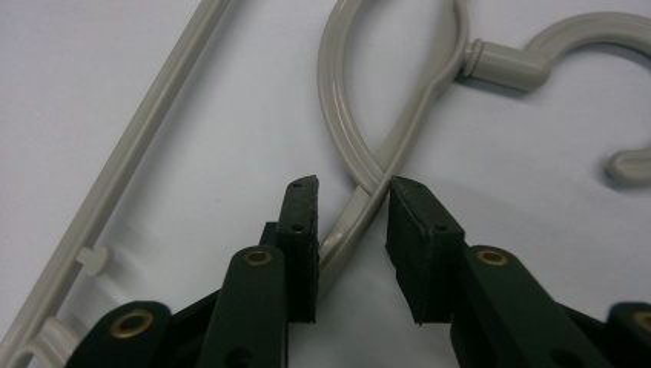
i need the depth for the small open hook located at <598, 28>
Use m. About 0.116 meters
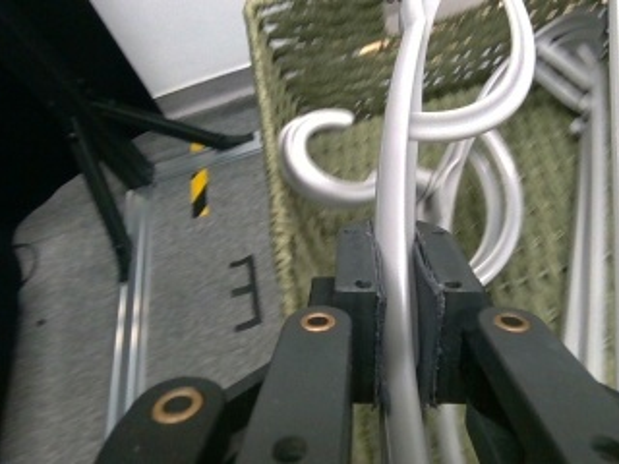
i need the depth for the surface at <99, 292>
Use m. About 1.165 meters
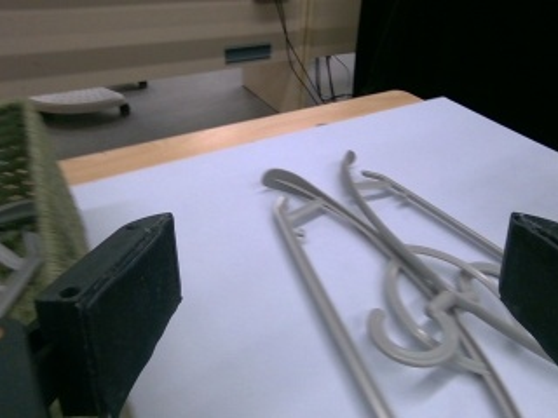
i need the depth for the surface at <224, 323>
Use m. About 0.294 meters
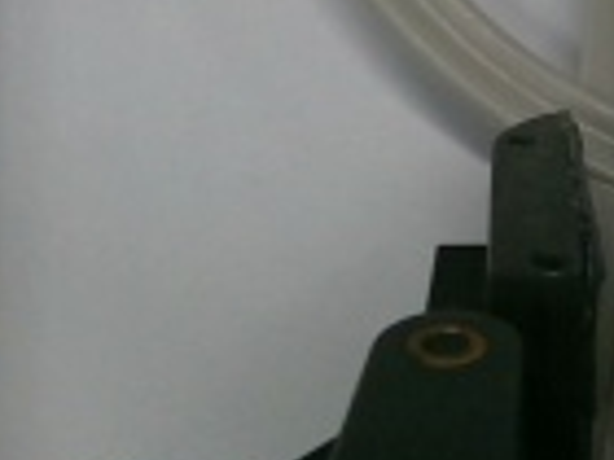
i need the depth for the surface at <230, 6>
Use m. About 0.126 meters
